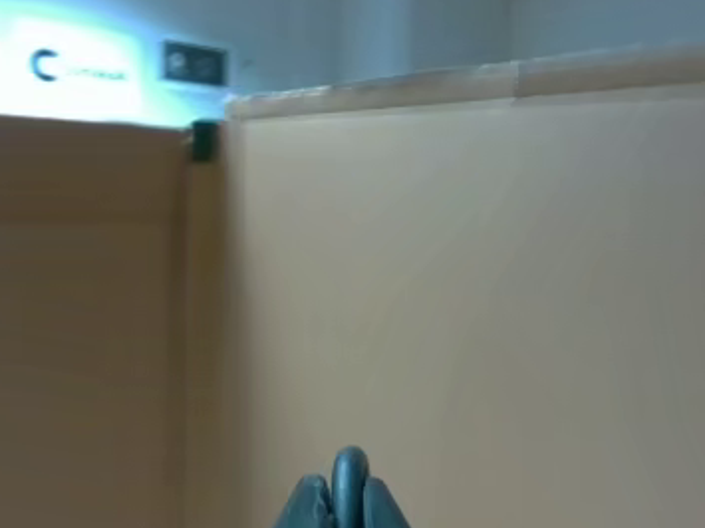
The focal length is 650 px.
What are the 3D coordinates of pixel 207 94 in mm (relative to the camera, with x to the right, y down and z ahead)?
(-550, -643, 2441)

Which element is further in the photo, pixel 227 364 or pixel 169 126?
pixel 227 364

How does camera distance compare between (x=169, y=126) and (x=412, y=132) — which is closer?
(x=412, y=132)

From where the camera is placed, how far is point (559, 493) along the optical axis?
23.01 inches

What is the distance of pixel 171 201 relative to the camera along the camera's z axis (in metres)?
0.931

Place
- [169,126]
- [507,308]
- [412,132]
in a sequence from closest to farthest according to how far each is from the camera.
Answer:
[507,308] → [412,132] → [169,126]

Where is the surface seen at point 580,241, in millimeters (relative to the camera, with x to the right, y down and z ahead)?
(198, -20, 561)

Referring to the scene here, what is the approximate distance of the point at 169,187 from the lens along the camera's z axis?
927 mm

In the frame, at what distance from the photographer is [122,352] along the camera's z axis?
900 mm

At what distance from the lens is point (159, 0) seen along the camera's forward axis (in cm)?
230.7

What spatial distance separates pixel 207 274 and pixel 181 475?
1.000 ft

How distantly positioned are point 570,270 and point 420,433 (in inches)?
10.20

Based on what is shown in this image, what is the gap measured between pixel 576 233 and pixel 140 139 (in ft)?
2.000

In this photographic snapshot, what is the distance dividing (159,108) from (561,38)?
1.509 meters

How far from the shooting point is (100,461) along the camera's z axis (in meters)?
0.890

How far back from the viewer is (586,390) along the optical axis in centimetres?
56.1

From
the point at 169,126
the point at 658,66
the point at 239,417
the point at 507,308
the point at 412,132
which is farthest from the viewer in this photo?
the point at 239,417

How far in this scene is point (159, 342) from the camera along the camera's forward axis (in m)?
0.933

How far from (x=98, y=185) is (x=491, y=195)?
1.757 feet

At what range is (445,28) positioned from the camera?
2526 millimetres

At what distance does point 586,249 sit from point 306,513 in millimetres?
524

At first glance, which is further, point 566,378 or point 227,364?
point 227,364

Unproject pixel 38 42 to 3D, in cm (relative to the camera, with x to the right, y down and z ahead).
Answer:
(-102.6, -72.4, 208.9)
